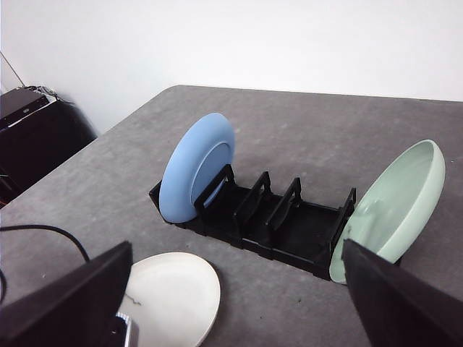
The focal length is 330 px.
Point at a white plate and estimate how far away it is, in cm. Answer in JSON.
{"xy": [172, 290], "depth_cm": 49.9}
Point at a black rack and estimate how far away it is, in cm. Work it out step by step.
Location: (291, 230)
Endpoints: (206, 187), (340, 233)
Size in the image = √((340 - 206)² + (233 - 187)²) = 142 px
Physical size ≈ 22.7 cm
Depth = focal length · physical size / size in the image = 330 · 22.7 / 142 = 52.8 cm
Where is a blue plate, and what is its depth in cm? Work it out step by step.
Location: (205, 148)
Endpoints: (163, 216), (226, 119)
Size in the image = √((226 - 163)² + (216 - 119)²) = 116 px
Physical size ≈ 18.5 cm
Depth = focal length · physical size / size in the image = 330 · 18.5 / 116 = 52.6 cm
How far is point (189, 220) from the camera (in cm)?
57.1
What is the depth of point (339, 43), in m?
0.735
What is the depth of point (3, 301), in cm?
57.6
